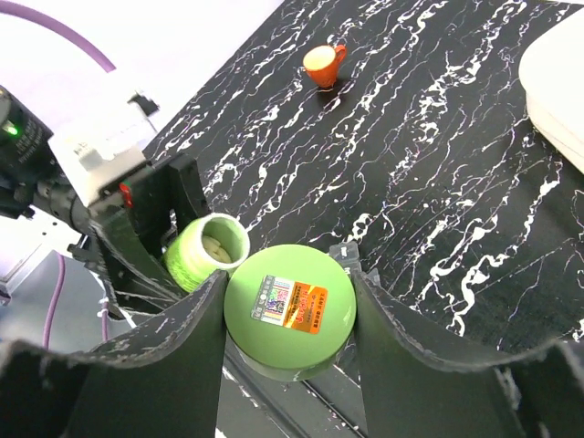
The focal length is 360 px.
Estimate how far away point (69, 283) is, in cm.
68.7
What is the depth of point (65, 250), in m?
0.503
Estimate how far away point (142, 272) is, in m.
0.258
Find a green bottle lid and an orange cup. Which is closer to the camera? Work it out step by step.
Green bottle lid: pixel (290, 303), depth ≈ 12.9 cm
Orange cup: pixel (321, 61), depth ≈ 64.9 cm
Compare the depths: 12.9 < 64.9
Answer: green bottle lid
